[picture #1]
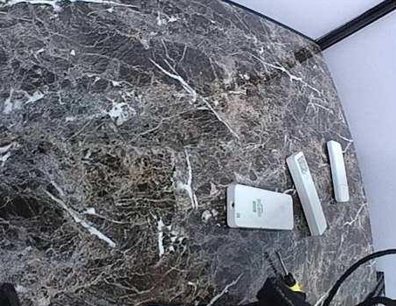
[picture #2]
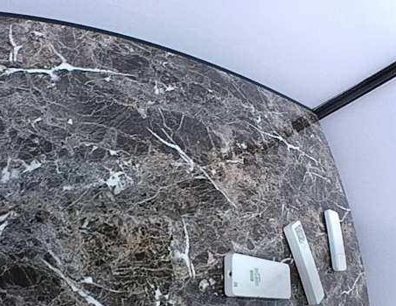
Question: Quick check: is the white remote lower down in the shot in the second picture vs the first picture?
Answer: Yes

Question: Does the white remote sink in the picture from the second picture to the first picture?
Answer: No

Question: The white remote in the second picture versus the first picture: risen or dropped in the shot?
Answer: Dropped

